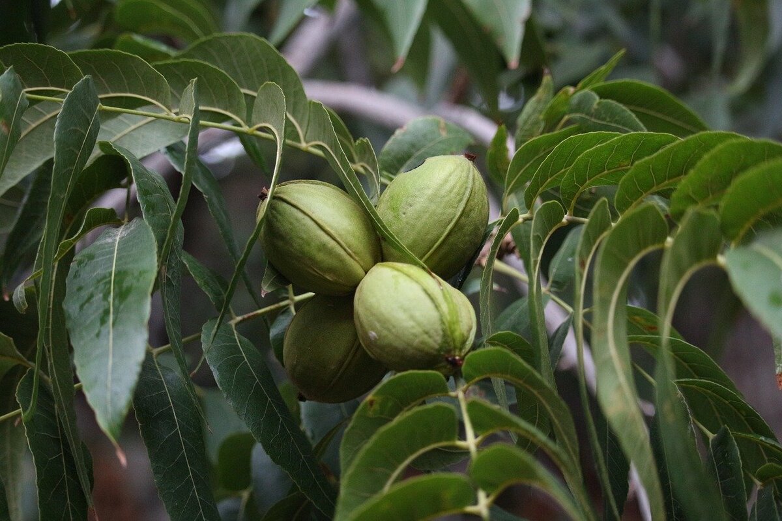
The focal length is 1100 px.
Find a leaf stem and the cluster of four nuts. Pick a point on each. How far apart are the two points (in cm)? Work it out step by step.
Leaf stem: at (241, 320), depth ≈ 41.3 cm
Cluster of four nuts: at (369, 286), depth ≈ 35.1 cm
Difference in the image plane ≈ 5.1 cm
Depth difference = 41.3 - 35.1 = 6.2 cm
Straight-line distance = √(difference in the image plane² + depth difference²) = √(5.1² + 6.2²) = 8.0 cm
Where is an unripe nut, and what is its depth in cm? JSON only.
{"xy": [437, 213], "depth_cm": 37.4}
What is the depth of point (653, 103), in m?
0.47
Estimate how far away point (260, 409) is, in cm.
37.8
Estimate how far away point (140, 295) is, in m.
0.32
